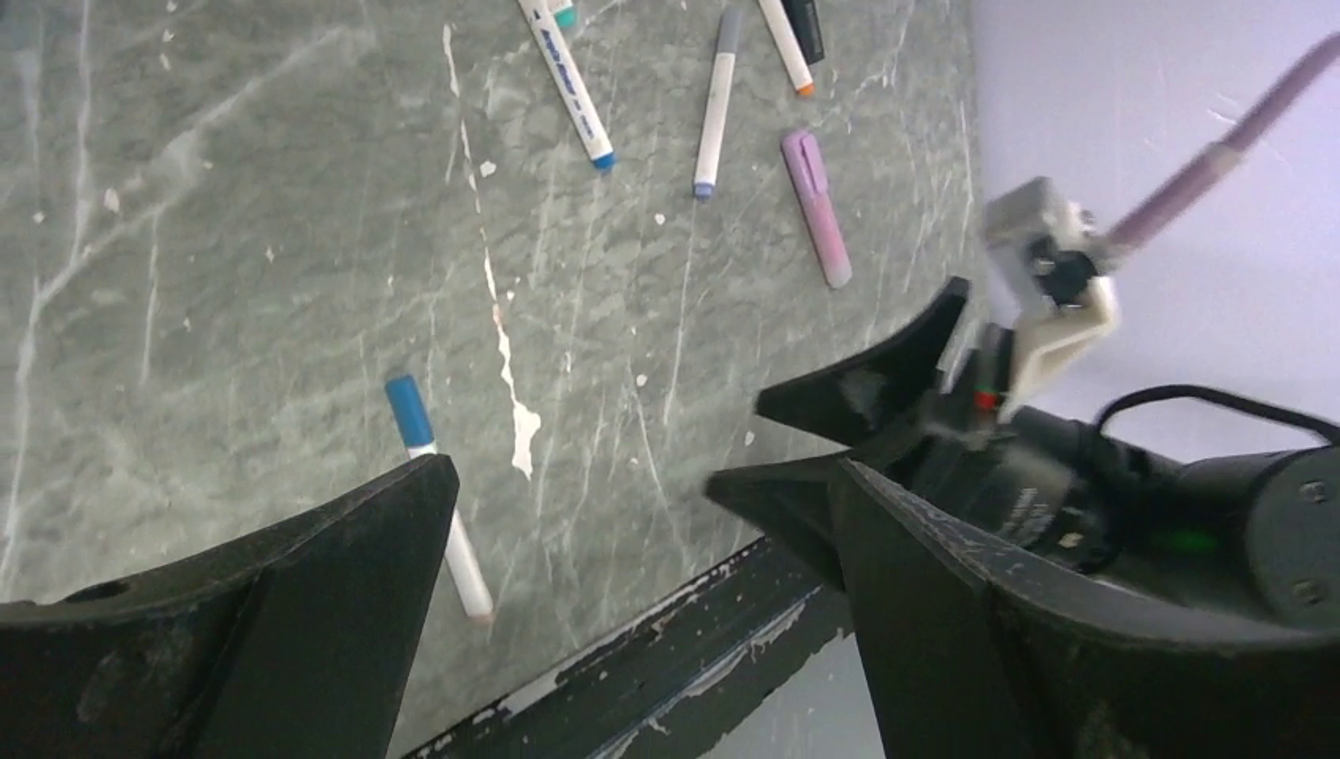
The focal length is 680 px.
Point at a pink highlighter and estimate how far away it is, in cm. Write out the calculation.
Position in the image: (797, 143)
Edge pixels: (794, 132), (845, 283)
Apparent span = √((845 − 794)² + (283 − 132)²) = 159 px
Physical span ≈ 11.8 cm
Distance = focal length × physical span ÷ apparent span = 680 × 11.8 ÷ 159 = 50.5 cm
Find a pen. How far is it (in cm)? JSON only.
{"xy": [727, 38], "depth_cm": 43.1}
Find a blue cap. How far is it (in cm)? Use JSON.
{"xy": [402, 391], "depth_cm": 29.3}
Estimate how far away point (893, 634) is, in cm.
10.5
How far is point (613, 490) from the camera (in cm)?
38.5
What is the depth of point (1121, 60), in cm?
66.2
